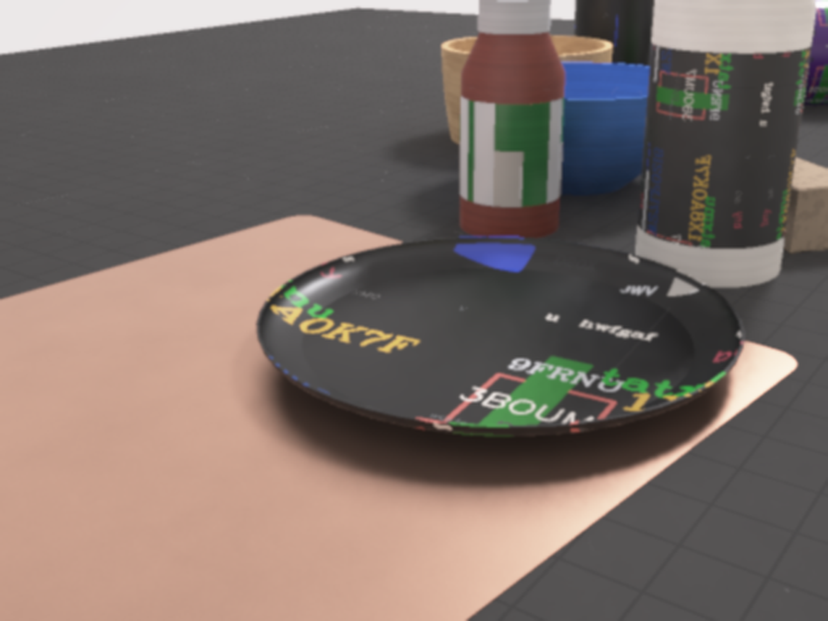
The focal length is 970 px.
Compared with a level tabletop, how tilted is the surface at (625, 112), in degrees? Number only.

83

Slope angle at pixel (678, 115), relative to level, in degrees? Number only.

90

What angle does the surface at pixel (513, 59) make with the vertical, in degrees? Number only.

25

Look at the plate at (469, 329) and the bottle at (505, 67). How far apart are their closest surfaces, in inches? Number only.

1.2

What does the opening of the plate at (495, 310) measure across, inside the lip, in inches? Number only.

6.0

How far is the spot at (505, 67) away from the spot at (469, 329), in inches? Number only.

5.0

